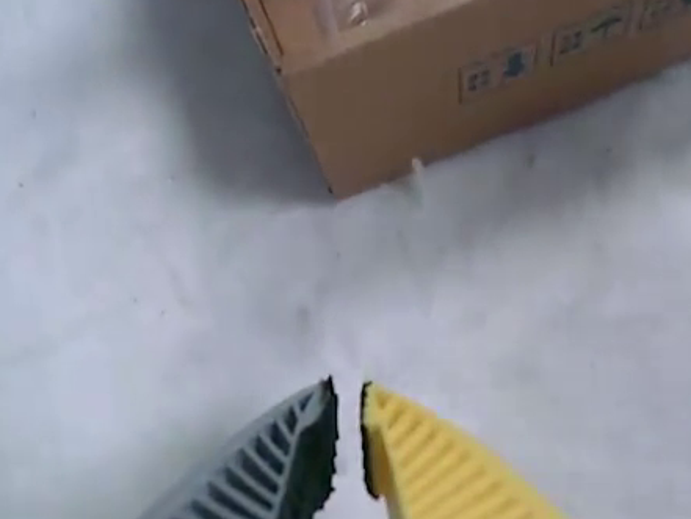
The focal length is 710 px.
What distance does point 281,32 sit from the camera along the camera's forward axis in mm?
203

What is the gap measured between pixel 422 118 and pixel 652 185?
2.34 inches

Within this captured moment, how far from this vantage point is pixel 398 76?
148mm

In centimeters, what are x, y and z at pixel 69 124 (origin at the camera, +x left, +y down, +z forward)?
(7.7, -3.8, 20.5)

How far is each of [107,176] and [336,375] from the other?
0.085m

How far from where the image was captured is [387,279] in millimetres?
171

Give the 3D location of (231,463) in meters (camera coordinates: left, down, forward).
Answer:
(0.016, 0.029, 0.102)

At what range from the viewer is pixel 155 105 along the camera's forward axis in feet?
0.667

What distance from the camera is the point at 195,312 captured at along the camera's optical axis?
176mm

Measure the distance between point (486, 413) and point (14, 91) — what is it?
0.533 ft

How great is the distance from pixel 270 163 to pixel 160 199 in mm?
30

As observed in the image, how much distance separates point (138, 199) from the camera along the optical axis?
19.2 cm

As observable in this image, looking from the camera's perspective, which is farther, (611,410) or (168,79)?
(168,79)

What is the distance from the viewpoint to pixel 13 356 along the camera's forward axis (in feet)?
0.589

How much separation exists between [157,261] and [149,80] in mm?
57

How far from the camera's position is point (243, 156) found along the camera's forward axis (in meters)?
0.192

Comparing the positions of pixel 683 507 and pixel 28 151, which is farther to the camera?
pixel 28 151

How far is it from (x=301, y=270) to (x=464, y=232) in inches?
1.63

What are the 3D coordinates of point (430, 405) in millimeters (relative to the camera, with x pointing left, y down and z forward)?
(-19, 33, 158)

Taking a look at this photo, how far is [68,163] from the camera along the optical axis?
0.200 metres

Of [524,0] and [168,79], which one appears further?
[168,79]
